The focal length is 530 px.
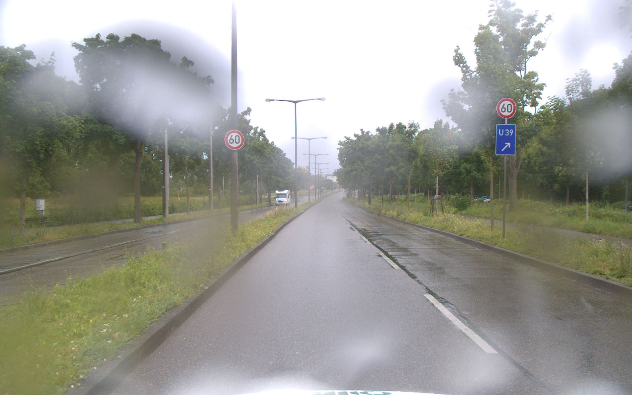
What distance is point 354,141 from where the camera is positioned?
232ft

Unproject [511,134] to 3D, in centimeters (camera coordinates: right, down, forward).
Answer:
(583, -175, 1631)

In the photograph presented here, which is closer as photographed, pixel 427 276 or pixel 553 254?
pixel 427 276

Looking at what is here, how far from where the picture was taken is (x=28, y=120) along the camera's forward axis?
2022 centimetres

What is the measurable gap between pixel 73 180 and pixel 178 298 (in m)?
55.9

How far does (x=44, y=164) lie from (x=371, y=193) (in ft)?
172

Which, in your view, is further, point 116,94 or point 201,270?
point 116,94

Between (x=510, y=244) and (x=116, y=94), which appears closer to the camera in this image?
(x=510, y=244)

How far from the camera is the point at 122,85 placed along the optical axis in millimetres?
28476

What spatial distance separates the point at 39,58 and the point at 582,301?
66.3 ft

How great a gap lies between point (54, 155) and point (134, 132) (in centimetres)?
969

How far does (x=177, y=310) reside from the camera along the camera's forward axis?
249 inches

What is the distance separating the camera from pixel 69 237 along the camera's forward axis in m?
22.0

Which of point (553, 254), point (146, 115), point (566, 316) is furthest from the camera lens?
point (146, 115)

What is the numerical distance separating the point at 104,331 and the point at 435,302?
450 cm

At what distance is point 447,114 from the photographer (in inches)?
656

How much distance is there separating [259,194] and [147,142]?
2240 cm

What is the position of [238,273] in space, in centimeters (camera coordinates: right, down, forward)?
(-162, 147, 1036)

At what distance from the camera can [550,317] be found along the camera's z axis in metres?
6.82

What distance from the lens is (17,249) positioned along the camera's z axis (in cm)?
1795

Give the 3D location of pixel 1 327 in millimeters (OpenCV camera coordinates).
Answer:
(-3164, 1255, 5262)

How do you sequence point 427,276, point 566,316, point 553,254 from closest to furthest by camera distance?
point 566,316 → point 427,276 → point 553,254

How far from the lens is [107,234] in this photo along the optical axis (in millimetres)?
25266
